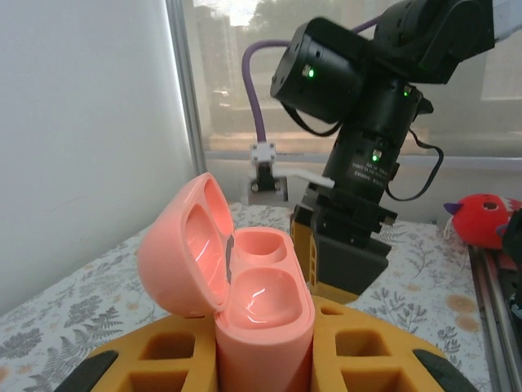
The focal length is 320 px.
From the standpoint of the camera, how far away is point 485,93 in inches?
26.21

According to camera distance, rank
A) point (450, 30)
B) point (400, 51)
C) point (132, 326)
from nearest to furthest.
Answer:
point (450, 30)
point (400, 51)
point (132, 326)

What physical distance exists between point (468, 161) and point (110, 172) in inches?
31.93

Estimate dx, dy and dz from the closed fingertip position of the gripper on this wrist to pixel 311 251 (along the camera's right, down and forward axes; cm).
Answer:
(4.2, 0.9, 16.3)

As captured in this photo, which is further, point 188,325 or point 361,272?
point 361,272

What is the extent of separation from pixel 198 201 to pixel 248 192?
7.21 inches

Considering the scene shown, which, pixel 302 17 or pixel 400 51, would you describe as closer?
pixel 400 51

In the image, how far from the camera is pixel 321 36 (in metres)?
0.242

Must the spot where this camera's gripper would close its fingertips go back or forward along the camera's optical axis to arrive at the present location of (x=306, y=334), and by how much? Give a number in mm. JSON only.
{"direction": "back", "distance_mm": 31}

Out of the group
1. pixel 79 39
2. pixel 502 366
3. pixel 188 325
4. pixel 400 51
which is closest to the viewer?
pixel 188 325

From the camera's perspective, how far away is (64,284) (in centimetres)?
61.0

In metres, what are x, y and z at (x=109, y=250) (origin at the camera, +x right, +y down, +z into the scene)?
(-0.357, 0.130, 0.767)

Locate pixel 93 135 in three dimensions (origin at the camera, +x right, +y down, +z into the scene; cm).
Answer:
(-36.1, -13.2, 70.2)

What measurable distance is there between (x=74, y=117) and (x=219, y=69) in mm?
398

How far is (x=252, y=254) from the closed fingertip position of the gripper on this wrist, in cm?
1.8

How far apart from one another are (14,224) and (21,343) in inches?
8.59

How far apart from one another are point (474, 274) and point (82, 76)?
32.74 inches

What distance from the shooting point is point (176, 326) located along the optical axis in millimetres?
74

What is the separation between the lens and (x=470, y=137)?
2.308 feet

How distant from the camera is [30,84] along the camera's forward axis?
580 mm

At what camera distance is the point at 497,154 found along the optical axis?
2.274 feet

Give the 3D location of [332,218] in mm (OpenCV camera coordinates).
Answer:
(58, 17, 247)

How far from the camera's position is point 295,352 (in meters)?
0.063

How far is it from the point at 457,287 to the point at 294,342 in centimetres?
54.4

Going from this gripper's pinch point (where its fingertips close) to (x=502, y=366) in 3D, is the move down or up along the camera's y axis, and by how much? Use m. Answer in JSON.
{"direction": "down", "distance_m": 0.162}

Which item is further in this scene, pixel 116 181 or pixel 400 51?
pixel 116 181

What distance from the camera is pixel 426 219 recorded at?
2.599 ft
